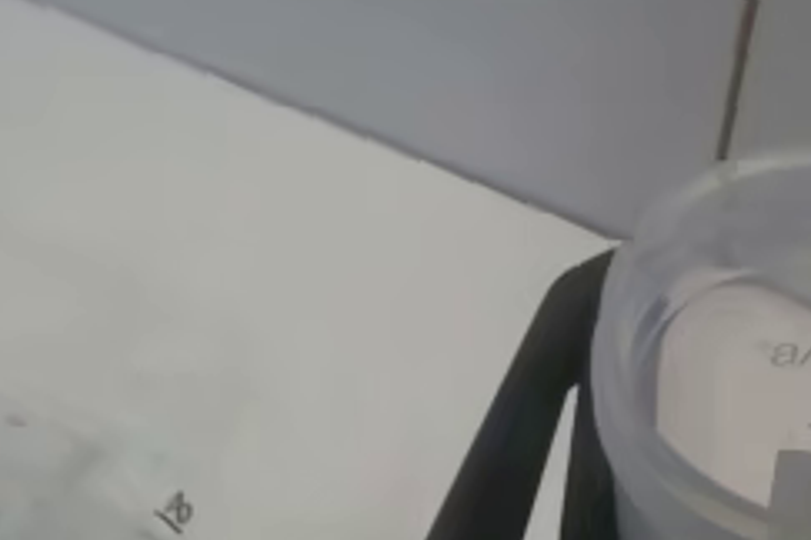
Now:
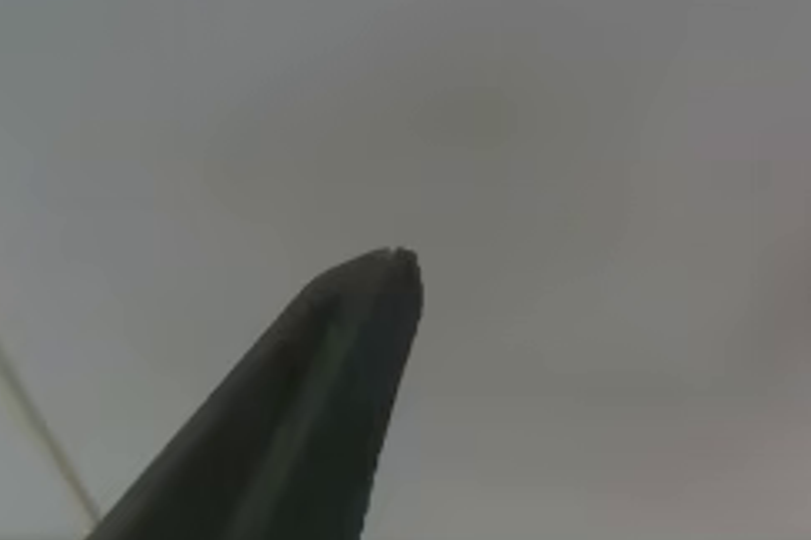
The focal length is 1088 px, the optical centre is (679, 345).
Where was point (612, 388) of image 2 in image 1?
out of view
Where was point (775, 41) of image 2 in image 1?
out of view
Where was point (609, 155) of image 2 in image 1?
out of view
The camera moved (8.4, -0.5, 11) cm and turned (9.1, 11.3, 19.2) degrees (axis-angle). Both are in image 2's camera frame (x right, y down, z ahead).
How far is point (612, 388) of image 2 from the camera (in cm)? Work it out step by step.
Match in image 1: out of view, so can't triangulate
Depth ≈ 24.8 cm
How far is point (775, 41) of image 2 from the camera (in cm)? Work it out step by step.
Match in image 1: out of view, so can't triangulate
Depth ≈ 18.3 cm
